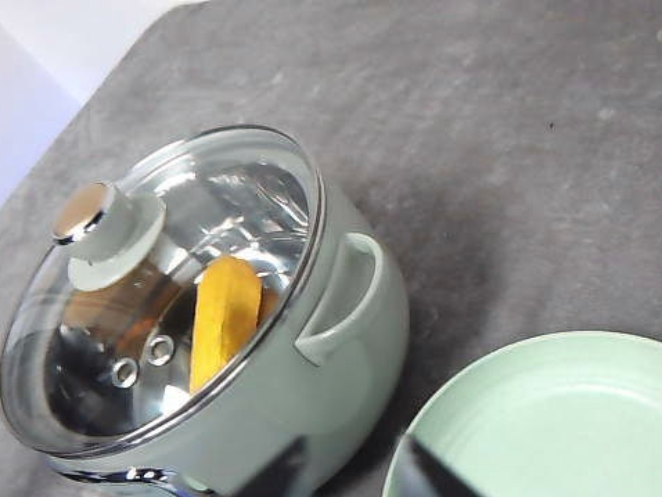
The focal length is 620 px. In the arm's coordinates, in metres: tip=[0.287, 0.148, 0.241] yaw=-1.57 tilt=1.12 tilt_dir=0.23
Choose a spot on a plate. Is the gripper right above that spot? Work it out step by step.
Plate: at (594, 472)
Going straight down, the gripper lands: below the image
Error right in the image ~ 0.042 m
Error up in the image ~ 0.089 m
Image right, in the arm's axes = (cos(yaw), sin(yaw)) = (cos(-1.57), sin(-1.57)) = (0.001, -1.000)
Image up, in the arm's axes = (-sin(yaw), cos(yaw)) = (1.000, 0.001)
Move = error right * image right + error up * image up = 0.042 * (0.001, -1.000) + 0.089 * (1.000, 0.001) = (0.089, -0.042) m
New position = tip + move = (0.287, 0.148) + (0.089, -0.042) = (0.376, 0.106) m
Distance to move = sqrt(0.089**2 + (-0.042)**2) = 0.098 m
Lined up (within 0.02 m)? 0.098 >= 0.02, so no
